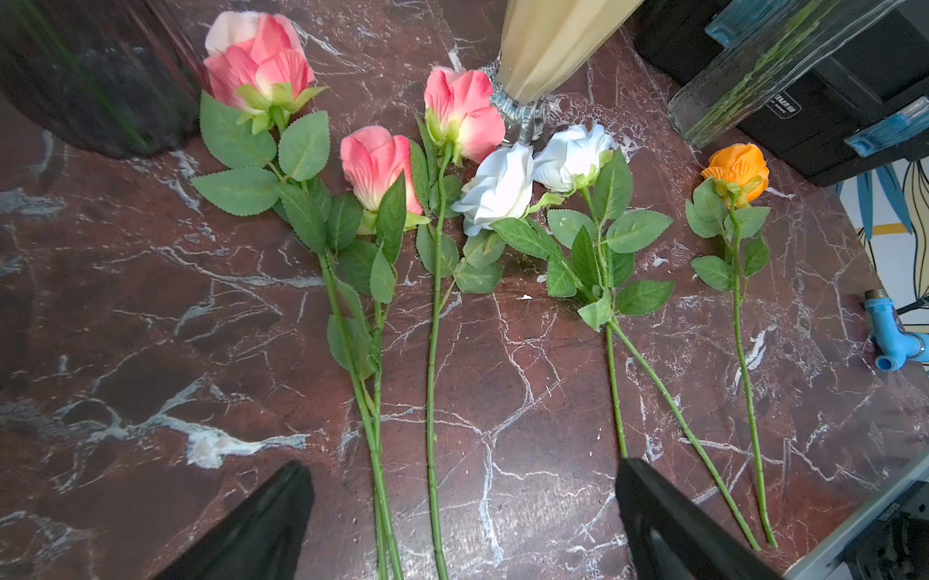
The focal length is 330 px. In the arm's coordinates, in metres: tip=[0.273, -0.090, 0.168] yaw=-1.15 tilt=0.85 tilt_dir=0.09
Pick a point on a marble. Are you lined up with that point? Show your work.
Marble: at (172, 381)
Spot straight below the gripper: (390, 433)
Gap right in the image ~ -0.136 m
Gap up in the image ~ 0.032 m
Image right, in the arm's axes = (cos(yaw), sin(yaw)) = (cos(-1.15), sin(-1.15)) = (0.408, -0.913)
Image up, in the arm's axes = (-sin(yaw), cos(yaw)) = (0.913, 0.408)
Move = gap right * image right + gap up * image up = -0.136 * (0.408, -0.913) + 0.032 * (0.913, 0.408) = (-0.026, 0.137) m
Target = tip + move = (0.273, -0.090) + (-0.026, 0.137) = (0.247, 0.047) m
Length of the move = sqrt((-0.026)**2 + 0.137**2) = 0.139 m
Lined up (within 0.02 m)? 0.139 >= 0.02, so no
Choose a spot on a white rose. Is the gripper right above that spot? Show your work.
White rose: at (498, 192)
Spot straight below the gripper: (390, 433)
Gap right in the image ~ 0.063 m
Gap up in the image ~ 0.162 m
Image right, in the arm's axes = (cos(yaw), sin(yaw)) = (cos(-1.15), sin(-1.15)) = (0.408, -0.913)
Image up, in the arm's axes = (-sin(yaw), cos(yaw)) = (0.913, 0.408)
Move = gap right * image right + gap up * image up = 0.063 * (0.408, -0.913) + 0.162 * (0.913, 0.408) = (0.174, 0.009) m
Target = tip + move = (0.273, -0.090) + (0.174, 0.009) = (0.447, -0.081) m
Length of the move = sqrt(0.174**2 + 0.009**2) = 0.174 m
Lined up (within 0.02 m)? 0.174 >= 0.02, so no
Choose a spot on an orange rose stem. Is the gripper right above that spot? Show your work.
Orange rose stem: at (446, 158)
Spot straight below the gripper: (390, 433)
Gap right in the image ~ 0.033 m
Gap up in the image ~ 0.213 m
Image right, in the arm's axes = (cos(yaw), sin(yaw)) = (cos(-1.15), sin(-1.15)) = (0.408, -0.913)
Image up, in the arm's axes = (-sin(yaw), cos(yaw)) = (0.913, 0.408)
Move = gap right * image right + gap up * image up = 0.033 * (0.408, -0.913) + 0.213 * (0.913, 0.408) = (0.208, 0.057) m
Target = tip + move = (0.273, -0.090) + (0.208, 0.057) = (0.481, -0.033) m
Length of the move = sqrt(0.208**2 + 0.057**2) = 0.216 m
Lined up (within 0.02 m)? 0.216 >= 0.02, so no
